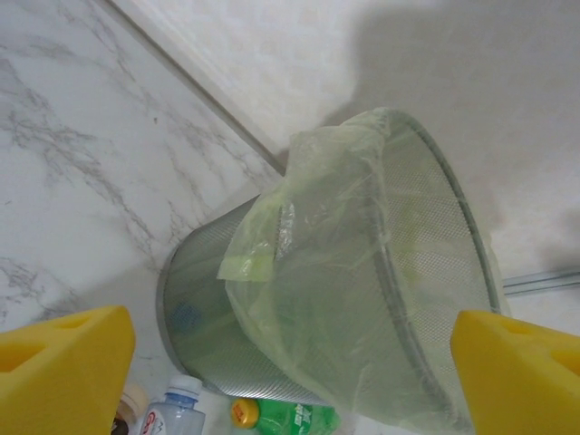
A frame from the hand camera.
Compute the depth of the surface at [56, 333] in camera coordinates.
Answer:
The surface at [56, 333] sits about 0.076 m away.
Depth of the thin pale-green bag @ [299, 227] from the viewer?
Answer:
Roughly 0.217 m.
Checking: how far is the surface at [247, 26] from my camera right now?
Answer:
Looks like 0.473 m.
camera to the surface at [563, 161] longer than camera to the surface at [81, 152]? Yes or no?
Answer:
Yes
distance from camera to the surface at [208, 393]?
Answer:
Roughly 0.400 m.
